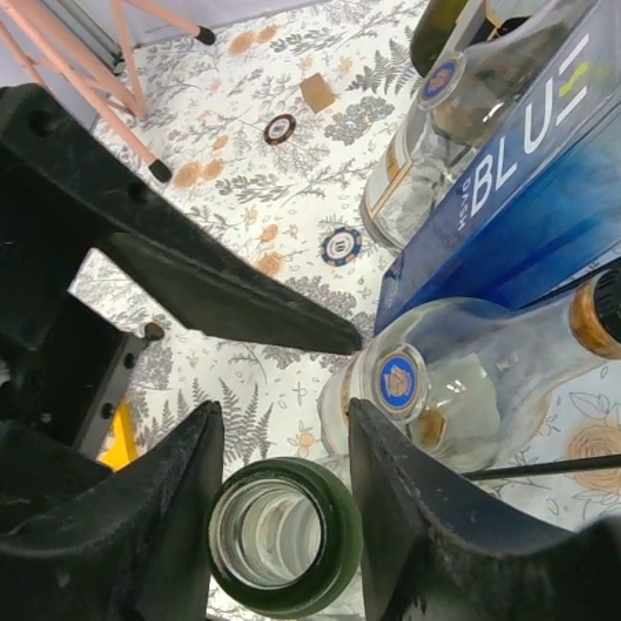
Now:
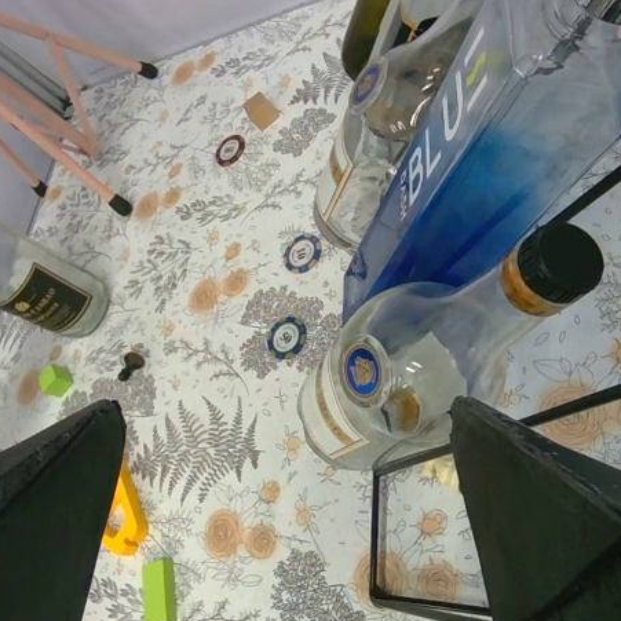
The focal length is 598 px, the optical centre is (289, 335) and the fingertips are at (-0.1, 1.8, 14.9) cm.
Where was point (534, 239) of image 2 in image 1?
[617, 275]
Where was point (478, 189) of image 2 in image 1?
[547, 209]
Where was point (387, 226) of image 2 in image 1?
[441, 233]
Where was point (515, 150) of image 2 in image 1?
[599, 173]
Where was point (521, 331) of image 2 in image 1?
[579, 369]
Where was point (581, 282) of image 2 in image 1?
out of view
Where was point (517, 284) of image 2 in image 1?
[587, 319]
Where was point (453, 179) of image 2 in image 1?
[526, 195]
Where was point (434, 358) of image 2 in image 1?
[474, 381]
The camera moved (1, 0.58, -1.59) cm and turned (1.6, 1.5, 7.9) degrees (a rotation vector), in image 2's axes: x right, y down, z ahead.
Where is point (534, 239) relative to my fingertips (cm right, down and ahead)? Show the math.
Match in image 1: (617, 275)
Lens distortion: small
Without the rotation = (617, 275) rotated by (-1.6, -1.5, -7.9) degrees = (586, 250)
Parallax in x = 586 - 534 = 52 px
Pixels from centre = 586 - 289 = 297 px
Depth = (focal length · move right - pixels from centre · move ahead) / parallax = (598 · 1 - 297 · (-1.59)) / 52 = (598 - (-472.23)) / 52 = 1070.23 / 52 = 20.6 cm
Right of the camera = (x - centre x) · depth / focal length = (534 - 289) · 20.6 / 598 = 8.4 cm
Down from the camera = (y - centre y) · depth / focal length = (239 - 335) · 20.6 / 598 = -3.3 cm
Offset = (right, down, depth) - fingertips = (8.4, -3.3, 20.6) - (-0.1, 1.8, 14.9) = (8.5, -5.1, 5.7) cm
Between the fingers? no
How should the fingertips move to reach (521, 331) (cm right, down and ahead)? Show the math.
Match in image 1: (579, 369)
Lens distortion: small
Without the rotation = (579, 369) rotated by (-1.6, -1.5, -7.9) degrees = (563, 347)
Parallax in x = 563 - 521 = 42 px
Pixels from centre = 563 - 289 = 274 px
Depth = (focal length · move right - pixels from centre · move ahead) / parallax = (598 · 1 - 274 · (-1.59)) / 42 = (598 - (-435.66)) / 42 = 1033.66 / 42 = 24.6 cm
Right of the camera = (x - centre x) · depth / focal length = (521 - 289) · 24.6 / 598 = 9.5 cm
Down from the camera = (y - centre y) · depth / focal length = (331 - 335) · 24.6 / 598 = -0.2 cm
Offset = (right, down, depth) - fingertips = (9.5, -0.2, 24.6) - (-0.1, 1.8, 14.9) = (9.6, -2.0, 9.7) cm
Between the fingers? no
